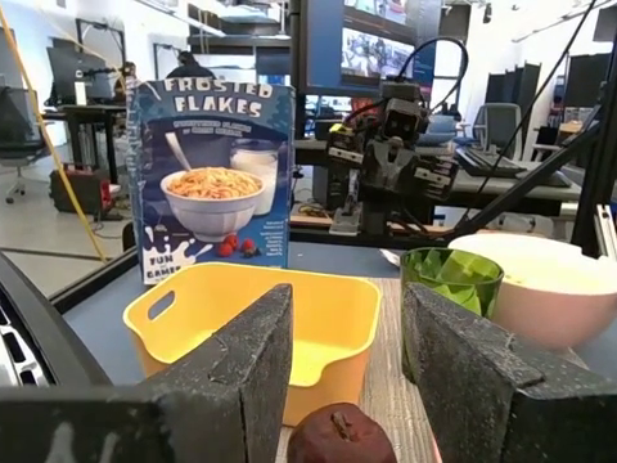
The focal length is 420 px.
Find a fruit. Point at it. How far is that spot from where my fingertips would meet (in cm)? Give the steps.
Where the fingertips would meet: pixel (353, 308), depth ≈ 11.0 cm
Fruit: pixel (341, 435), depth ≈ 22.4 cm
Ahead = object depth − fingertip depth = 22.4 − 11.0 = 11.4 cm
Right of the fingertips ≈ 0.4 cm
Down from the fingertips ≈ 8.9 cm
Total distance = √(ahead² + right² + down²) = √(11.4² + 0.4² + 8.9²) = 14.5 cm
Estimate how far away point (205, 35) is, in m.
4.745
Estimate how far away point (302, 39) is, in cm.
96.8
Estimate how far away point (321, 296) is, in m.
0.419
